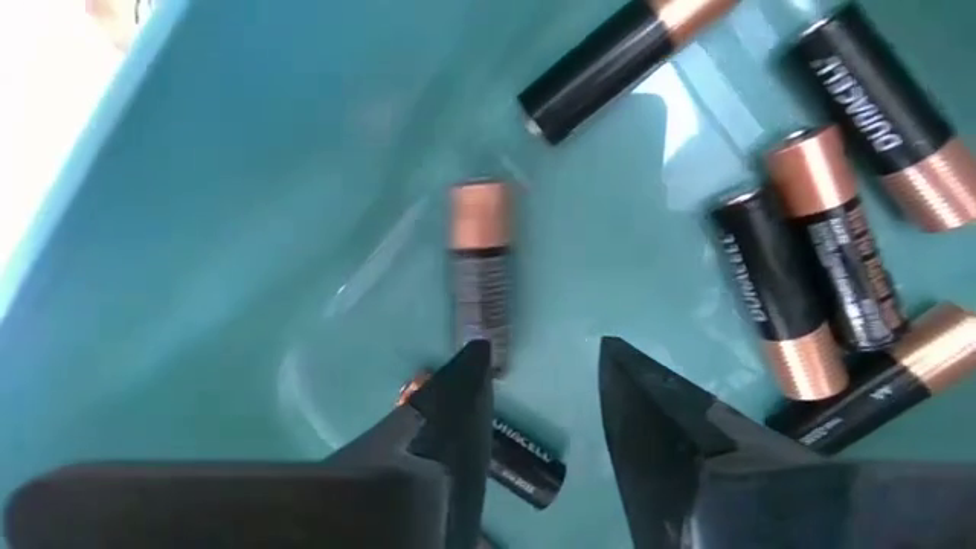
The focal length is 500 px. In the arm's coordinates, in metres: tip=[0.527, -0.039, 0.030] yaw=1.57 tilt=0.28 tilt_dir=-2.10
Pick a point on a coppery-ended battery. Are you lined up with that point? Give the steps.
Coppery-ended battery: at (886, 113)
Spot straight below the gripper: (557, 336)
Error right in the image ≈ 0.063 m
Error up in the image ≈ 0.052 m
Image right, in the arm's axes = (cos(yaw), sin(yaw)) = (cos(1.57), sin(1.57)) = (0.001, 1.000)
Image up, in the arm's axes = (-sin(yaw), cos(yaw)) = (-1.000, 0.001)
Move = error right × image right + error up × image up = 0.063 × (0.001, 1.000) + 0.052 × (-1.000, 0.001) = (-0.052, 0.063) m
New position = tip + move = (0.527, -0.039) + (-0.052, 0.063) = (0.475, 0.024) m
Distance to move = √((-0.052)² + 0.063²) = 0.082 m
Lined up (within 0.02 m)? 0.082 ≥ 0.02, so no
